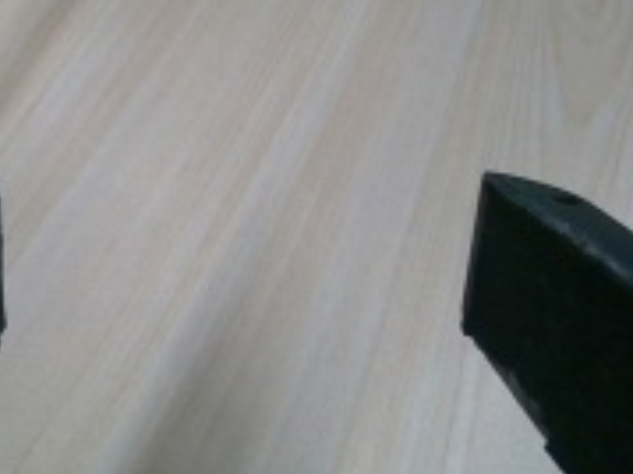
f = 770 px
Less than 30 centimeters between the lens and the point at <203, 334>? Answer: yes
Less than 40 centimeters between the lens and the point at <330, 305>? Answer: yes
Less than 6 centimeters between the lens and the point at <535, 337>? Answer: no
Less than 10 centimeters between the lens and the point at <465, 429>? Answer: no
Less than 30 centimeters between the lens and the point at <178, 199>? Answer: yes
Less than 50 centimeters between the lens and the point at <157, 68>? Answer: yes
